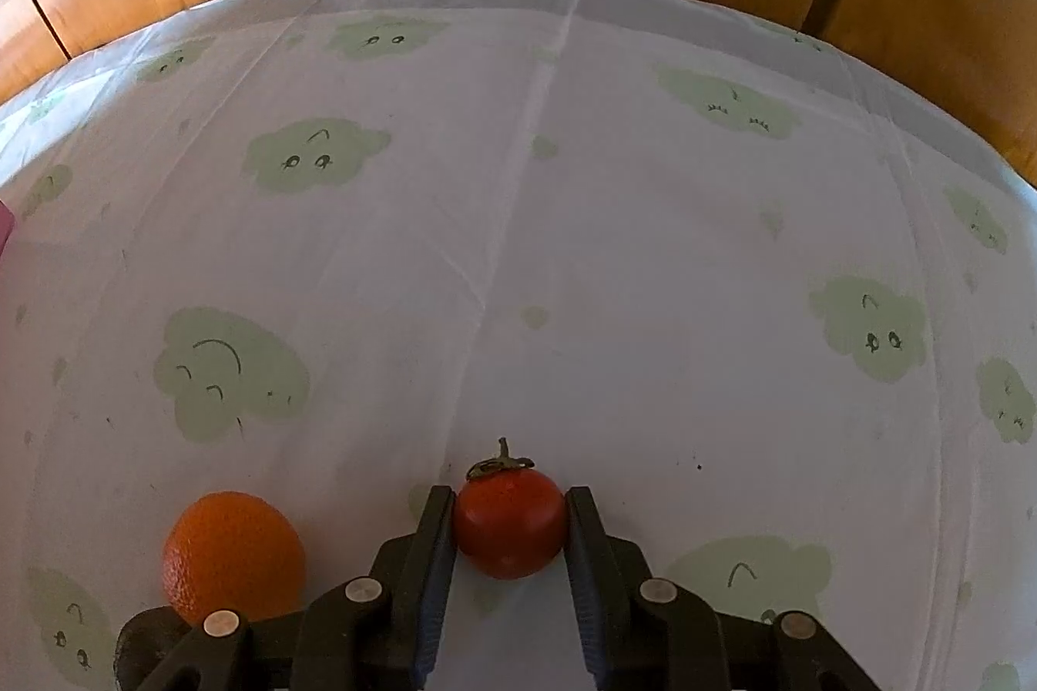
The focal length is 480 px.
Which horizontal direction in the camera image points from the orange at (234, 555) toward the tomato at (508, 516): right or left?
=> right
To approach the tomato at (508, 516) from the side away from the orange at (234, 555), do I come in from the right or left, in the camera view?
=> right
